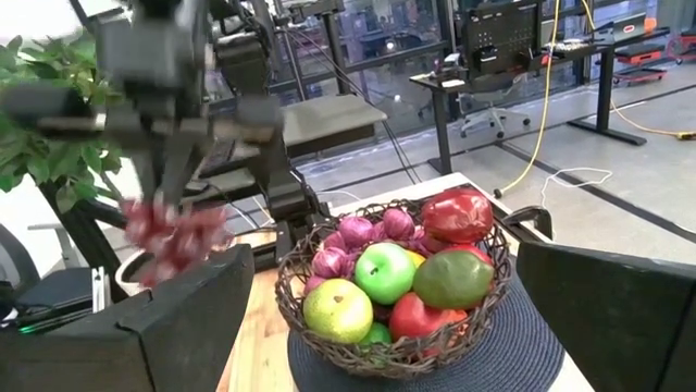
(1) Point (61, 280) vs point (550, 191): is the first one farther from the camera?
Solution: No.
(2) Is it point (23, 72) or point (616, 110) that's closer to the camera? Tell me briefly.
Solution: It looks like point (23, 72) is nearer.
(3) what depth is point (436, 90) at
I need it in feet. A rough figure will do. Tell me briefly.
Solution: Point (436, 90) sits about 8 ft away.
